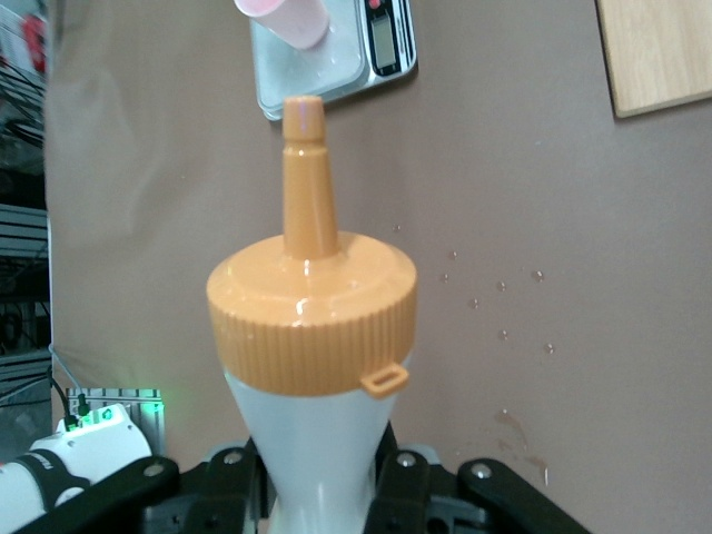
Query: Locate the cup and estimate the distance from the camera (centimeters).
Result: column 283, row 20, 43.6 cm
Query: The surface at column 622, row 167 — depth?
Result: 39.1 cm
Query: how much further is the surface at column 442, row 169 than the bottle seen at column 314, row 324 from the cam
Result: 37.5 cm
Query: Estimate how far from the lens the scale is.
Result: 48.5 cm
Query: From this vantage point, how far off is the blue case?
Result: not in frame
